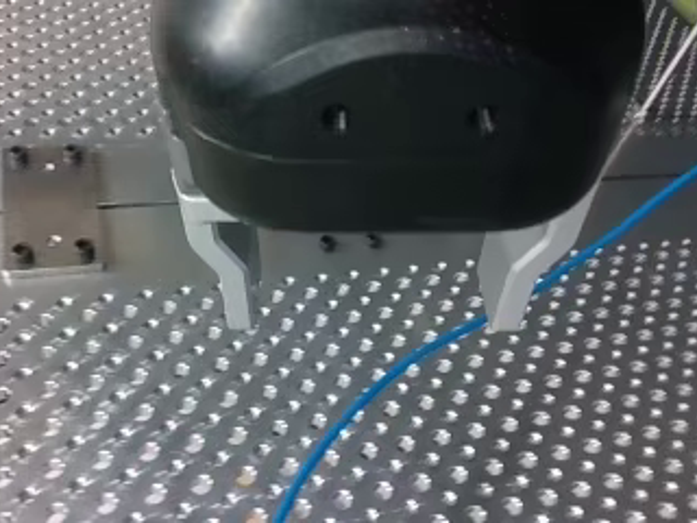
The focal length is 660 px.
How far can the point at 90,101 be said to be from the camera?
44.9 cm

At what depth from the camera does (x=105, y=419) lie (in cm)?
29.9

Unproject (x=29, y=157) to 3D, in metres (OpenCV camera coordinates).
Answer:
(-0.191, -0.062, 0.393)

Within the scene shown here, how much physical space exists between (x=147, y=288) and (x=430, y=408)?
16.4 centimetres

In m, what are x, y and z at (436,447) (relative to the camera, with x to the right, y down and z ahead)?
(0.044, 0.092, 0.327)

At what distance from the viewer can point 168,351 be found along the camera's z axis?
33.1 centimetres

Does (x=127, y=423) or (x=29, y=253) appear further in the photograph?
(x=29, y=253)

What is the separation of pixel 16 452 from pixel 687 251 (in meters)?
0.442

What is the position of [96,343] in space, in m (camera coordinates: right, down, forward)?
(-0.125, 0.041, 0.325)

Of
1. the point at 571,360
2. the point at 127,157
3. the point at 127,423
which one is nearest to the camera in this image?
the point at 127,423

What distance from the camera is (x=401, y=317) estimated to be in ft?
1.248

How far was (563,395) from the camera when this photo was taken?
1.205ft

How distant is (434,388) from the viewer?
0.351 metres

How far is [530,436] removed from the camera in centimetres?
34.8

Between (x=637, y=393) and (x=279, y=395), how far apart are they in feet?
0.669

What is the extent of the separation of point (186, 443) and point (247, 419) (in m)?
0.031

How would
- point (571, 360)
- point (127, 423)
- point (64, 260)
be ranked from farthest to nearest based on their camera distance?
1. point (571, 360)
2. point (64, 260)
3. point (127, 423)

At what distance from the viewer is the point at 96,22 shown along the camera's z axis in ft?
1.683

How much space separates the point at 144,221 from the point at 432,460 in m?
0.211

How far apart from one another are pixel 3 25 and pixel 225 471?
15.10 inches

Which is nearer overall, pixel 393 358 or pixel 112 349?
pixel 112 349

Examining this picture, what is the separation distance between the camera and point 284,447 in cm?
31.0
